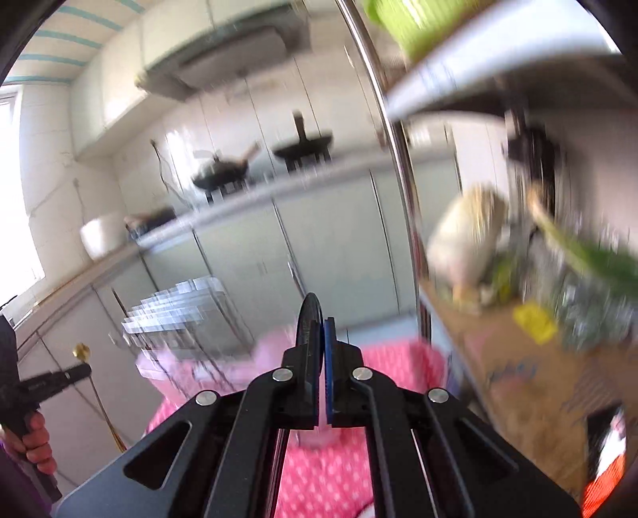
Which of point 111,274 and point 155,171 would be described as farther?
point 155,171

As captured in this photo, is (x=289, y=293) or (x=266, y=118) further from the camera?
(x=266, y=118)

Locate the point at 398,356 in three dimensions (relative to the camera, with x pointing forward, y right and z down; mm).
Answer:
(355, 124, 149)

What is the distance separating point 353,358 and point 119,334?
1.14m

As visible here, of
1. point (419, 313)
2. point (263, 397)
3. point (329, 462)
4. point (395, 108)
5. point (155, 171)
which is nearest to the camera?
point (263, 397)

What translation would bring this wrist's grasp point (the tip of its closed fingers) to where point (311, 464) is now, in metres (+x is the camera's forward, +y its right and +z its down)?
(0.108, -0.013, 0.224)

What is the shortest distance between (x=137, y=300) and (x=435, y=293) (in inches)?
48.12

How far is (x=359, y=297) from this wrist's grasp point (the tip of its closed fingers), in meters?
0.99

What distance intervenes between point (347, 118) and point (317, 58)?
1.514 feet

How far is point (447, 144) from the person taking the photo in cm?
81.6

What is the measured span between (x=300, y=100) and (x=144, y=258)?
1253 millimetres

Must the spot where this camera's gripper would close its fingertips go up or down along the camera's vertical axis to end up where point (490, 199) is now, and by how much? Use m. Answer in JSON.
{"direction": "up", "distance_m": 0.149}

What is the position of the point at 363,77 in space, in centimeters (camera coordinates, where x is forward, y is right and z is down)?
(116.4, 25.9, -112.1)

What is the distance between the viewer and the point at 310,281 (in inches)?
41.93

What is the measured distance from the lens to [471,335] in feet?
1.06

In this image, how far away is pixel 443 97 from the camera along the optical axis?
0.684 ft

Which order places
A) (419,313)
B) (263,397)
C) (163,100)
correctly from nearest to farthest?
(263,397) → (419,313) → (163,100)

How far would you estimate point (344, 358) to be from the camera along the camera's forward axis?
92 millimetres

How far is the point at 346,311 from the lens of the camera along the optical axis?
112.9 centimetres

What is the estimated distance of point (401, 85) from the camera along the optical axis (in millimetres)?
279

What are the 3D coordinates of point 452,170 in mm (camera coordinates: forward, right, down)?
(856, 545, -381)

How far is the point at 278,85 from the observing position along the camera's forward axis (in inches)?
47.07

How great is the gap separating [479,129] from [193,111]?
160.7 centimetres

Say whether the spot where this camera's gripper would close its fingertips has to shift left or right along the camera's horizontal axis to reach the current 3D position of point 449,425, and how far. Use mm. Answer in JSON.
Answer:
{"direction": "right", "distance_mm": 36}

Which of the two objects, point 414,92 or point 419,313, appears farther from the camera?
point 419,313

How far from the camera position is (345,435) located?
0.886 feet

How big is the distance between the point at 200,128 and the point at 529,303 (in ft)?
5.82
